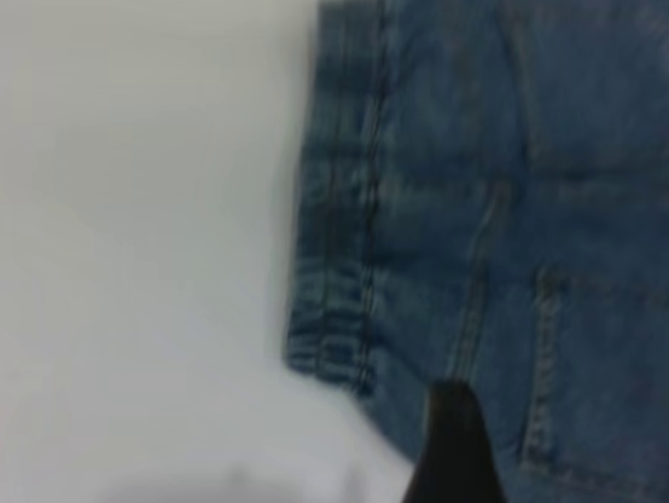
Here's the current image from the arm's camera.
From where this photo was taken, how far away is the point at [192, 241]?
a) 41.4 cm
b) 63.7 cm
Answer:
a
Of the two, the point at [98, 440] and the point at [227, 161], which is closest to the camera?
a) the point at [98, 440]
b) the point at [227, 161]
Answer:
a
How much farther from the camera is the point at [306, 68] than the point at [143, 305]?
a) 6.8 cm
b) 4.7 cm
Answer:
a
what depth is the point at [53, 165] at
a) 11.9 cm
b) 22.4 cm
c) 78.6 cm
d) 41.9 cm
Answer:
d
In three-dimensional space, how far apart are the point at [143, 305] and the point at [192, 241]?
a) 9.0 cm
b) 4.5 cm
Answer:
b
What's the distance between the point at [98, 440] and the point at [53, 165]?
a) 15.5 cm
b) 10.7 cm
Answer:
a
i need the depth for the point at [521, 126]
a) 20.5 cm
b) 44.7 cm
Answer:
b
